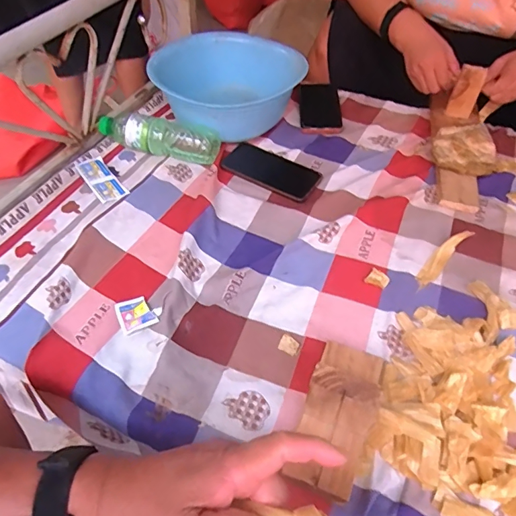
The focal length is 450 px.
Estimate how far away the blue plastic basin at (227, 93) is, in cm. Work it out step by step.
Edge pixels: (146, 69), (308, 69)
Physical size across the line of sight ≈ 31.7 cm
Size in pixels = 308 − 146 = 162 px
Distance from the camera = focal length × physical size / size in pixels = 450 × 31.7 / 162 = 88.1 cm
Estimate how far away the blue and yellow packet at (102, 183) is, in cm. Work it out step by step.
Edge pixels: (85, 160), (117, 200)
Physical size across the line of sight ≈ 8.6 cm
Size in pixels = √((117 − 85)² + (200 − 160)²) = 51 px
Distance from the camera = focal length × physical size / size in pixels = 450 × 8.6 / 51 = 75.9 cm
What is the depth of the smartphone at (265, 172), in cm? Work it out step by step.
Edge pixels: (229, 152), (313, 189)
Physical size across the line of sight ≈ 16.1 cm
Size in pixels = √((313 − 229)² + (189 − 152)²) = 92 px
Distance from the camera = focal length × physical size / size in pixels = 450 × 16.1 / 92 = 78.8 cm
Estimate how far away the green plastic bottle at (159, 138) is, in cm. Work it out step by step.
Edge pixels: (97, 122), (219, 152)
Physical size across the line of sight ≈ 22.3 cm
Size in pixels = √((219 − 97)² + (152 − 122)²) = 126 px
Distance from the camera = focal length × physical size / size in pixels = 450 × 22.3 / 126 = 79.6 cm
